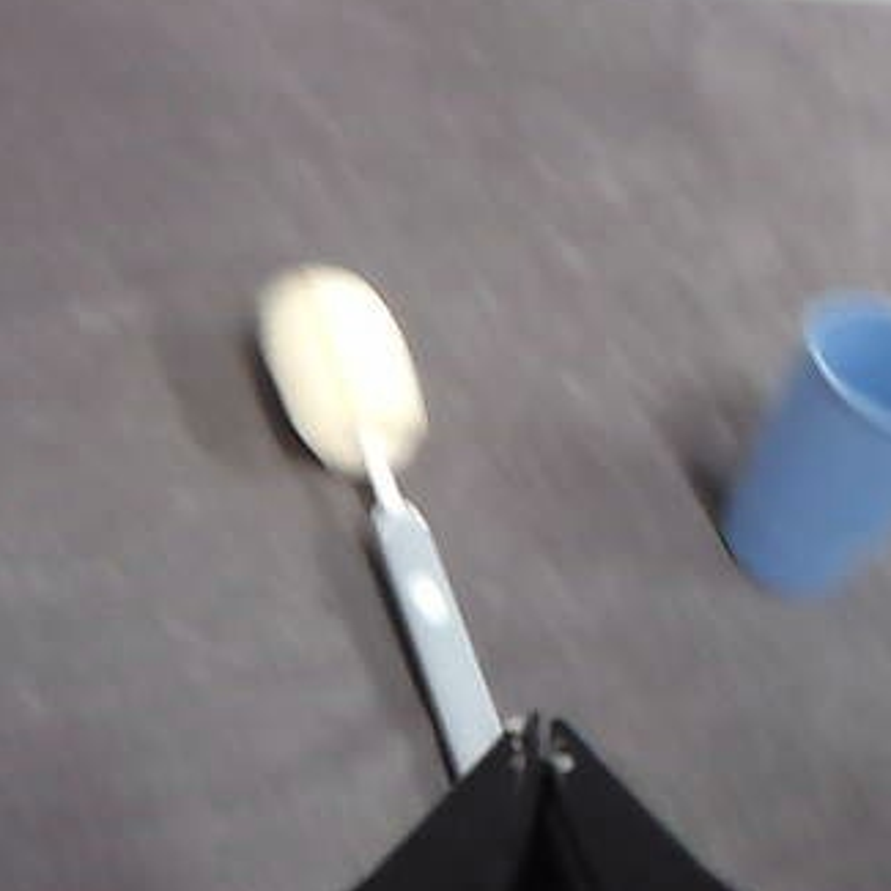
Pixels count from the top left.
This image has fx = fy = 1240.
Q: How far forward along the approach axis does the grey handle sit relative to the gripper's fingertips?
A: Around 0.274 meters to go.
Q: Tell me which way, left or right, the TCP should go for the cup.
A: For the cup, it's right.
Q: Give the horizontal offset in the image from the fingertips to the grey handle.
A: It's 0.034 meters to the left.
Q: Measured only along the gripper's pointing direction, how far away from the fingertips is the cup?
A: 0.328 meters more.
